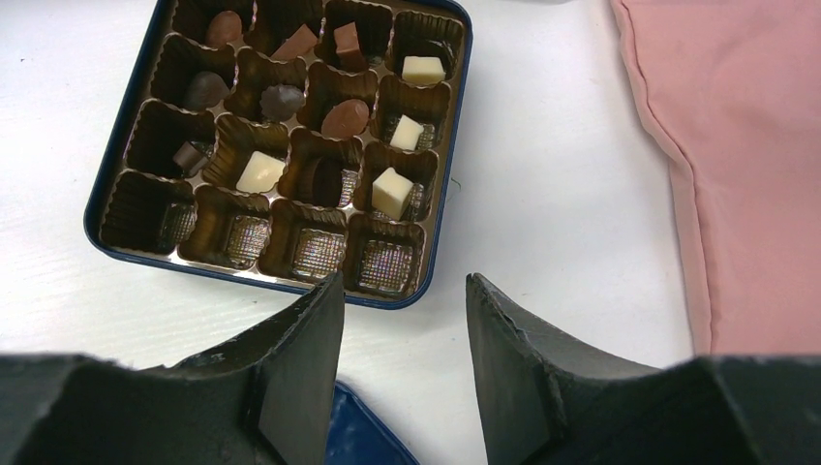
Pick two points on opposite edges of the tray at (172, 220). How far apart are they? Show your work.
Physical span ~ 18.2 cm
Edge pixels: (122, 104), (452, 160)
Span in pixels = sqrt((452 - 122)**2 + (160 - 104)**2) = 335 px
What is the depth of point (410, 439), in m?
0.253
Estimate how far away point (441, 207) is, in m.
0.224
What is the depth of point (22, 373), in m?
0.033
